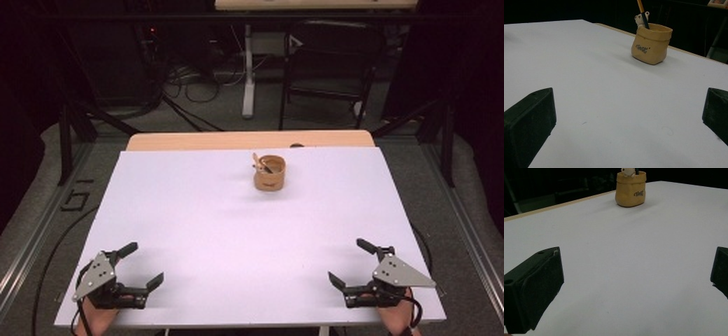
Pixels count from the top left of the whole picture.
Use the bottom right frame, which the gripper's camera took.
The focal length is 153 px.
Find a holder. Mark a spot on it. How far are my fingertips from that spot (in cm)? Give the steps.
Where the fingertips would meet: pixel (640, 254), depth ≈ 11.2 cm
Holder: pixel (631, 189), depth ≈ 37.9 cm
Forward = object depth - fingertip depth = 37.9 - 11.2 = 26.7 cm
Right of the fingertips ≈ 0.1 cm
Down from the fingertips ≈ -15.9 cm
Total distance = sqrt(forward^2 + right^2 + down^2) = sqrt(26.7^2 + 0.1^2 + (-15.9)^2) = 31.1 cm
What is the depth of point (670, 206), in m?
0.408
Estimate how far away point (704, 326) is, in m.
0.136
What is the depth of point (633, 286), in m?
0.176
